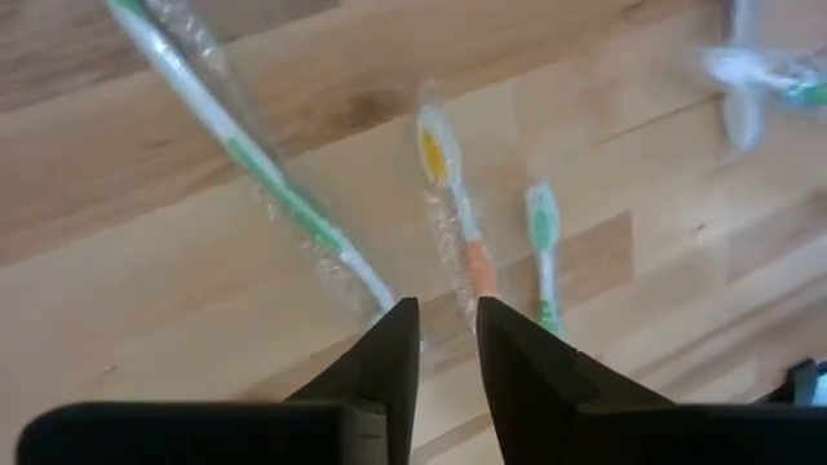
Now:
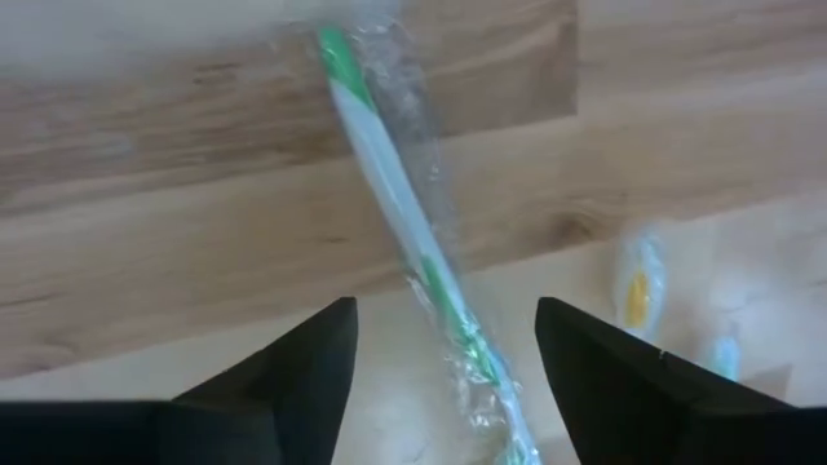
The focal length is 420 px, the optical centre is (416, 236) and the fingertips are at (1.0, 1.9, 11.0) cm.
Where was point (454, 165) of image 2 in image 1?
[244, 65]
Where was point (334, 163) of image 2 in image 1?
[139, 75]
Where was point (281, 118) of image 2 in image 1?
[79, 40]
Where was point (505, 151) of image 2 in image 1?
[287, 47]
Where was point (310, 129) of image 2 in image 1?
[110, 47]
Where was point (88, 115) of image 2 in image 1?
out of view
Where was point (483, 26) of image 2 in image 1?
out of view
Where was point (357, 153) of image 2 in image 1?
[154, 63]
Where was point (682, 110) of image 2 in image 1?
out of view
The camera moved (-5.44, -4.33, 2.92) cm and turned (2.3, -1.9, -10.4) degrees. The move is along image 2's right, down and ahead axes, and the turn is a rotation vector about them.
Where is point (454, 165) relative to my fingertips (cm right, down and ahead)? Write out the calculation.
Same point in image 1: (244, 65)
Lens distortion: small
Without the rotation = (244, 65) rotated by (-2.3, 1.9, 10.4) degrees = (294, 60)
Parallax in x = 294 − 454 = -160 px
Pixels from centre = 294 − 416 = -122 px
Depth = (focal length × move right − pixels from centre × move ahead) ÷ parallax = (420 × (-5.44) − (-122) × 2.92) ÷ (-160) = (-2284.8 − (-356.24)) ÷ (-160) = -1928.56 ÷ (-160) = 12.1 cm
Right of the camera = (x − centre x) × depth ÷ focal length = (454 − 416) × 12.1 ÷ 420 = 1.1 cm
Down from the camera = (y − centre y) × depth ÷ focal length = (165 − 236) × 12.1 ÷ 420 = -2.0 cm
From the fingertips = (right, down, depth) − fingertips = (1.1, -2.0, 12.1) − (1.0, 1.9, 11.0) = (0.1, -3.9, 1.1) cm
Between the fingers? no
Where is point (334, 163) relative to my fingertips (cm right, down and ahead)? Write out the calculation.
Same point in image 1: (139, 75)
Lens distortion: small
Without the rotation = (139, 75) rotated by (-2.3, 1.9, 10.4) degrees = (193, 53)
Parallax in x = 193 − 334 = -141 px
Pixels from centre = 193 − 416 = -223 px
Depth = (focal length × move right − pixels from centre × move ahead) ÷ parallax = (420 × (-5.44) − (-223) × 2.92) ÷ (-141) = (-2284.8 − (-651.16)) ÷ (-141) = -1633.64 ÷ (-141) = 11.6 cm
Right of the camera = (x − centre x) × depth ÷ focal length = (334 − 416) × 11.6 ÷ 420 = -2.3 cm
Down from the camera = (y − centre y) × depth ÷ focal length = (163 − 236) × 11.6 ÷ 420 = -2.0 cm
From the fingertips = (right, down, depth) − fingertips = (-2.3, -2.0, 11.6) − (1.0, 1.9, 11.0) = (-3.3, -3.9, 0.6) cm
Between the fingers? no
